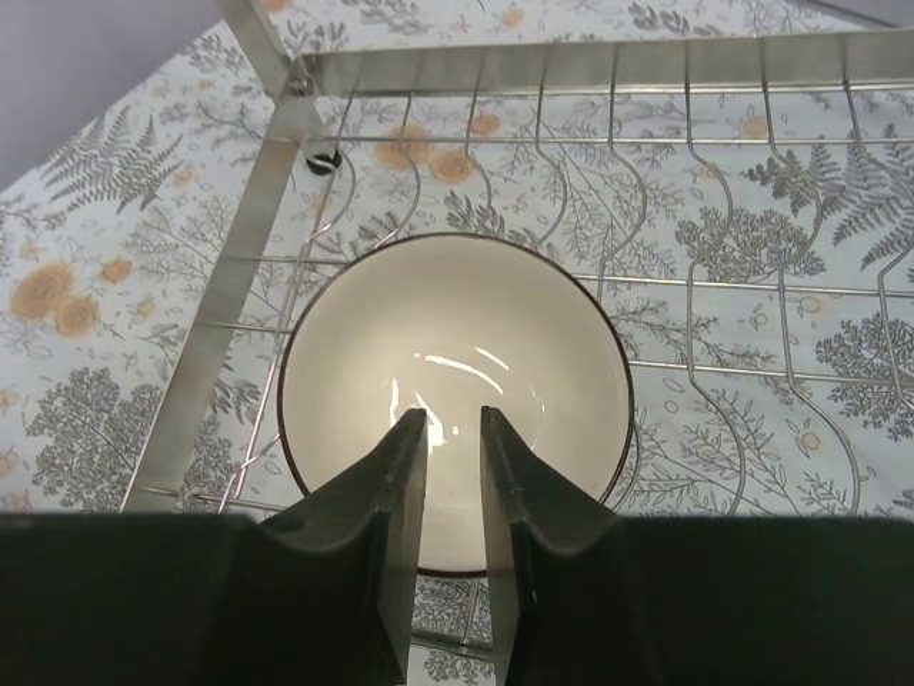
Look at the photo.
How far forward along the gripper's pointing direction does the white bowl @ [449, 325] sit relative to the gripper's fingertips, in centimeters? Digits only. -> 5.9
